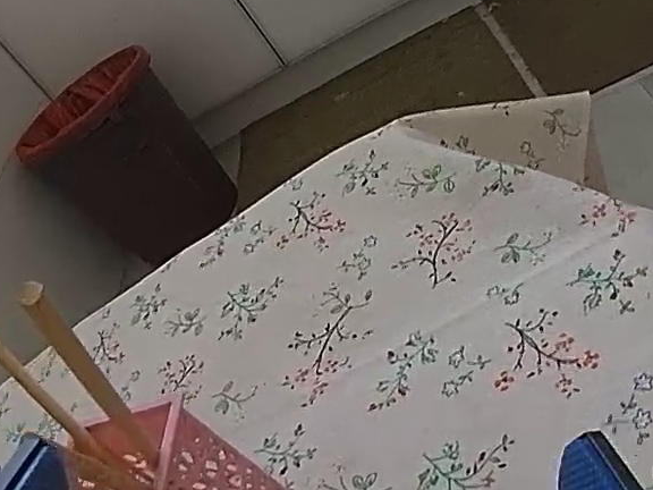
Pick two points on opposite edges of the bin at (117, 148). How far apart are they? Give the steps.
True span ≈ 22.1 cm
Opposite edges: (71, 202), (190, 123)
Span in pixels = sqrt((190 - 71)^2 + (202 - 123)^2) = 143 px
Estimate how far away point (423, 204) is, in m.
0.45
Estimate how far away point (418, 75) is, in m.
1.10
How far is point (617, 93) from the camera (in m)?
0.82
